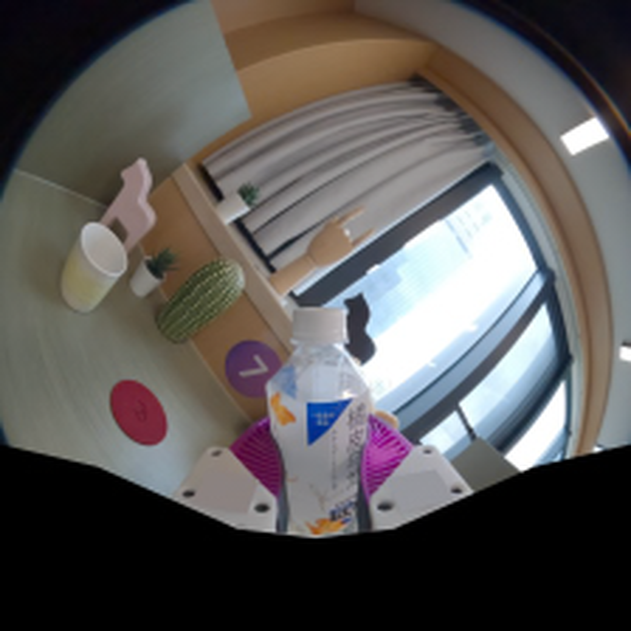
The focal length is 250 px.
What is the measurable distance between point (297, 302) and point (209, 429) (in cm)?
66.3

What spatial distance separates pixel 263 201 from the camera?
2.374 ft

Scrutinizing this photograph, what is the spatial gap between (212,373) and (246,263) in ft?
0.769

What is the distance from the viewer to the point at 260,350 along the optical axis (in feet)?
1.537

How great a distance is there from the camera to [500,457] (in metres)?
0.354

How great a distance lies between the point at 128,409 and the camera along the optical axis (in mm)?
210

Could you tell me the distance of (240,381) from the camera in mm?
471

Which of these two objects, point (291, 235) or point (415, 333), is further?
point (415, 333)

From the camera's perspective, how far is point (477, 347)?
110.9 cm

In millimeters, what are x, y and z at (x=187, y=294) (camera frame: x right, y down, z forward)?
(-215, -34, 372)

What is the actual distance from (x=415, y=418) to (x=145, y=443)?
3.609 feet

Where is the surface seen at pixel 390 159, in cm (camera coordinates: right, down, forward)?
(27.3, -57.4, 74.8)

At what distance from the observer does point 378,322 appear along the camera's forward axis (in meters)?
1.102

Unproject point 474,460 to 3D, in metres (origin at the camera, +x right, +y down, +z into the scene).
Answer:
(0.379, 0.349, 0.412)

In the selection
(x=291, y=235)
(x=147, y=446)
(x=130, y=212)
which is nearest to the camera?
(x=147, y=446)

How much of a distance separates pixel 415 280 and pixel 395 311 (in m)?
0.176

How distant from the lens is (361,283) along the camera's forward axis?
107.2 centimetres

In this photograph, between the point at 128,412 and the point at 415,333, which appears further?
the point at 415,333

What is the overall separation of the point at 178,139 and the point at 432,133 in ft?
3.248

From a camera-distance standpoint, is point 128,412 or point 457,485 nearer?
point 457,485

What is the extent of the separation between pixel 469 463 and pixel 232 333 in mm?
624

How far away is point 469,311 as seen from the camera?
1.128 m

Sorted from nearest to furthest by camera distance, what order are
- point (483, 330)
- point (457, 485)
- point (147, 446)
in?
point (457, 485), point (147, 446), point (483, 330)
